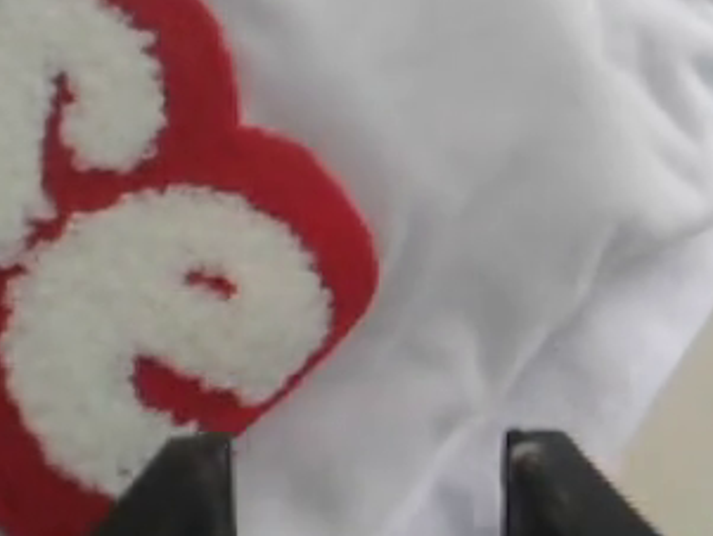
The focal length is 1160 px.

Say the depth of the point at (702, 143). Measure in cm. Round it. 23 centimeters
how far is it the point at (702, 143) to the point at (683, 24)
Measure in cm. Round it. 2 centimeters
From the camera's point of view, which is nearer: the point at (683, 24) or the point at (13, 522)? The point at (13, 522)
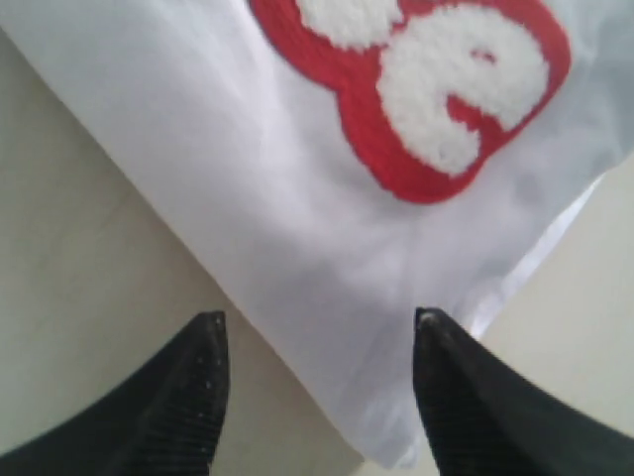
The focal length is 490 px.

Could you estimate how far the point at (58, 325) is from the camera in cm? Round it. 14 centimeters
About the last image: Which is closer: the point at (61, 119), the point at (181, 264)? The point at (61, 119)
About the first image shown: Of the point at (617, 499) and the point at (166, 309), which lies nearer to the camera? The point at (617, 499)
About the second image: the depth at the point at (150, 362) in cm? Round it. 9 centimeters
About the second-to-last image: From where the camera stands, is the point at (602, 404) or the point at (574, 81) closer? The point at (574, 81)
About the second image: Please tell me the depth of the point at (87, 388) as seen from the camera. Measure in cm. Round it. 14 centimeters
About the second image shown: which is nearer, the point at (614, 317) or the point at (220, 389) The point at (220, 389)
